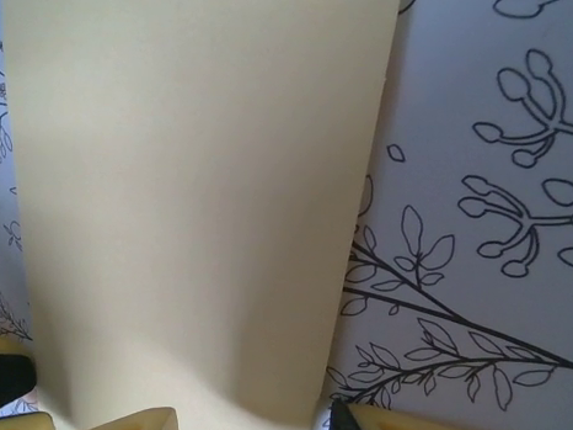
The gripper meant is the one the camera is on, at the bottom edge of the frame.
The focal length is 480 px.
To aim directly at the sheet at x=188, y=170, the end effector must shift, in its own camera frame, up.
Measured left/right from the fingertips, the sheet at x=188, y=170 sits 14mm left.
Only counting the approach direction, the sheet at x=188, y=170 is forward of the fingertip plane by 25mm.
